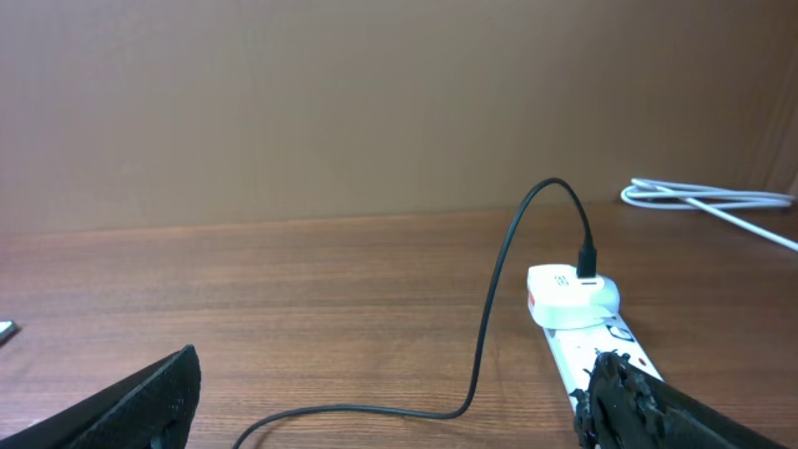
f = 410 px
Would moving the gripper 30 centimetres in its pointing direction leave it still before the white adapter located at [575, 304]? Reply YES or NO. NO
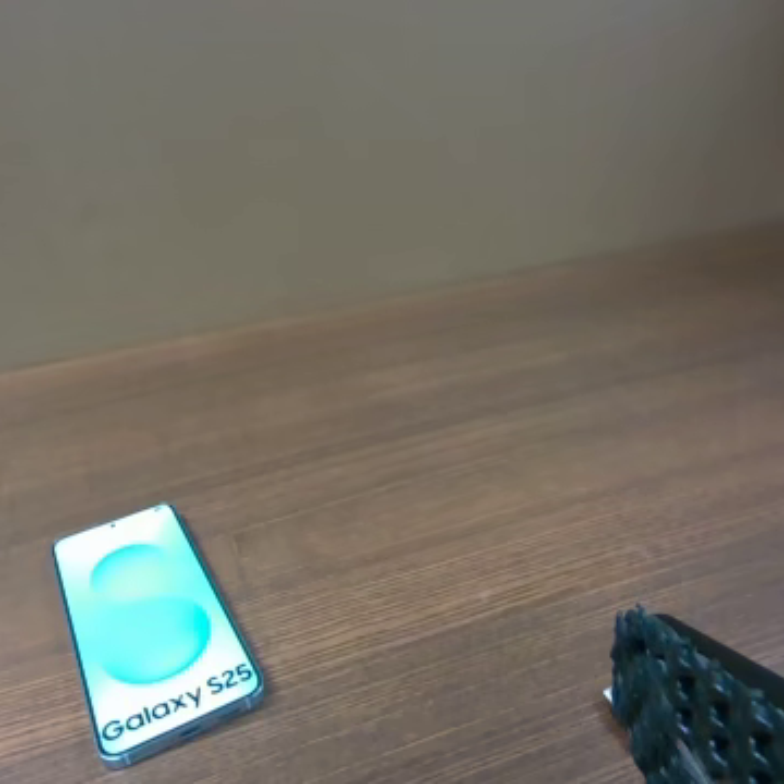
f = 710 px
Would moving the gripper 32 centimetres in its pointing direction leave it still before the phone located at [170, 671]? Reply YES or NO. NO
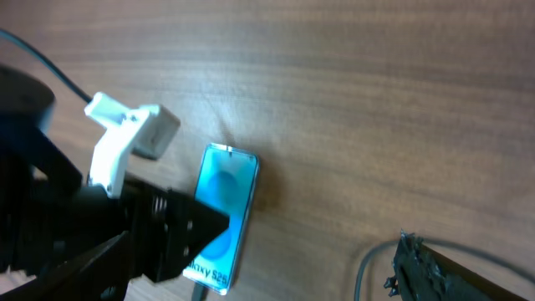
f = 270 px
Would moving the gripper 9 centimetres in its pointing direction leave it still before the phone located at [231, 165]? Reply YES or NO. YES
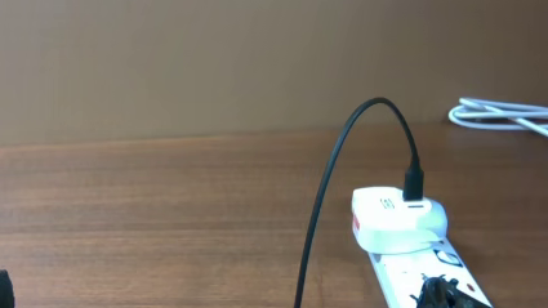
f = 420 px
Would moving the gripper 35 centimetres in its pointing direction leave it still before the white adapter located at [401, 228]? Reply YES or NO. NO
